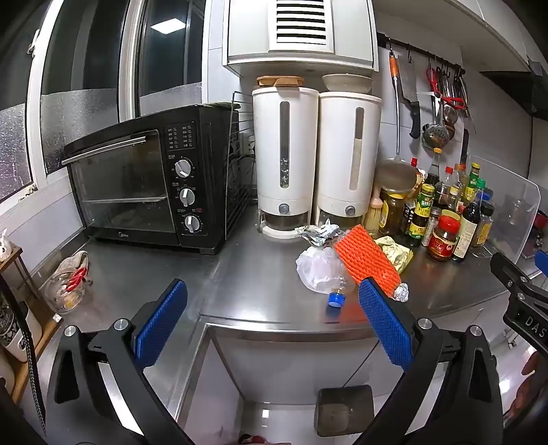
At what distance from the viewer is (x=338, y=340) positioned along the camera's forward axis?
12.65 inches

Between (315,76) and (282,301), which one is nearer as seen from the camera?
(282,301)

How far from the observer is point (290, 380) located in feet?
1.639

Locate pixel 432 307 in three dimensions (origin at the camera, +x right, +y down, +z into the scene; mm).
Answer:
(331, 181, 322)

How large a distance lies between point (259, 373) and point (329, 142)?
2.145ft

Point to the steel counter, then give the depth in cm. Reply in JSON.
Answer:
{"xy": [144, 274], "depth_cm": 42.8}

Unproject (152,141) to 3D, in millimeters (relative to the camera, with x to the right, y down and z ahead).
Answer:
(-263, -171, 378)

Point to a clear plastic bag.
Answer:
(317, 270)

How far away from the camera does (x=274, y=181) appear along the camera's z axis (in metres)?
0.509

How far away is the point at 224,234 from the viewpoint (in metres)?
0.553

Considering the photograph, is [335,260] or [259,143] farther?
[259,143]

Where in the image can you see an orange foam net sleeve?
(366,264)

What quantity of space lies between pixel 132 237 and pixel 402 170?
2.537ft

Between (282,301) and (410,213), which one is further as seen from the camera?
(410,213)

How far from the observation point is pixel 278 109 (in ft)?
1.383

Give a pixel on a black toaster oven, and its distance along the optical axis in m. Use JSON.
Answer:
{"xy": [144, 185], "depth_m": 0.431}

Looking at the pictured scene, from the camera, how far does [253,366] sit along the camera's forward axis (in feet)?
1.513

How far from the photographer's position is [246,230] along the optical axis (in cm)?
62.1

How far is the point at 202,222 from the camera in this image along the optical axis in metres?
0.463

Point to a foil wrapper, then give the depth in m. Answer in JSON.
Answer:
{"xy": [317, 233], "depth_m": 0.463}

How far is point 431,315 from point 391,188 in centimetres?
36.1

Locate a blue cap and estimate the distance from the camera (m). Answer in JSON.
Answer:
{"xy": [336, 300], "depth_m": 0.349}

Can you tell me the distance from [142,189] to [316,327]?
0.484m
